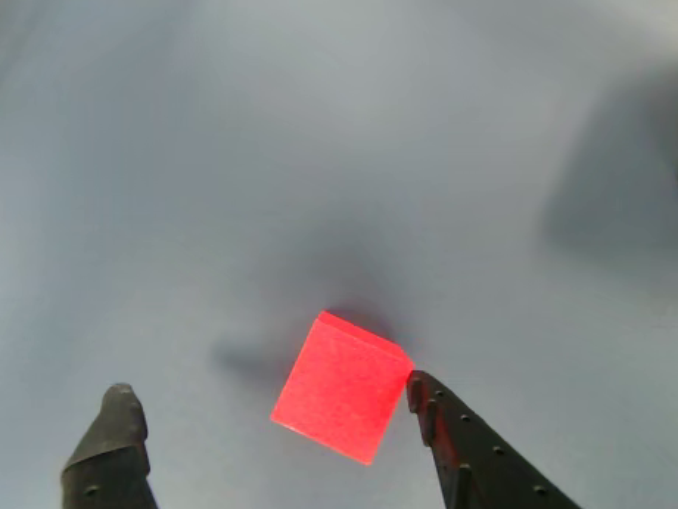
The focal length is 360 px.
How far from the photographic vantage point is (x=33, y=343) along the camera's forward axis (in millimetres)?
150

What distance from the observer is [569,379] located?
0.506ft

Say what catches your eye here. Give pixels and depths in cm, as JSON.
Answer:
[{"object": "red cube", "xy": [341, 387], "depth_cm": 12.2}]

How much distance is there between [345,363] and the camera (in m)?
0.122

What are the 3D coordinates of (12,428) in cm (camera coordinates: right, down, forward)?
(-13.5, 7.2, 14.8)

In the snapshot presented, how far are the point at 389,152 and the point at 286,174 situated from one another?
0.151 feet

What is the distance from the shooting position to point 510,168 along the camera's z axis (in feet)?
0.522

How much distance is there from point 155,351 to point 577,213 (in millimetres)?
191

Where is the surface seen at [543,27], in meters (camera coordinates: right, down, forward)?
(0.091, -0.100, 0.163)

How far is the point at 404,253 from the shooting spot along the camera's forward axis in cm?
15.6

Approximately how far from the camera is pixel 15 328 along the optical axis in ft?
0.494

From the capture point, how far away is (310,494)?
0.149m

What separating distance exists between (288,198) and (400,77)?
0.072 m

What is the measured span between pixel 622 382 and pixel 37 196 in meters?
0.263

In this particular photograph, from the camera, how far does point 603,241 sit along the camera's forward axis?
6.22 inches
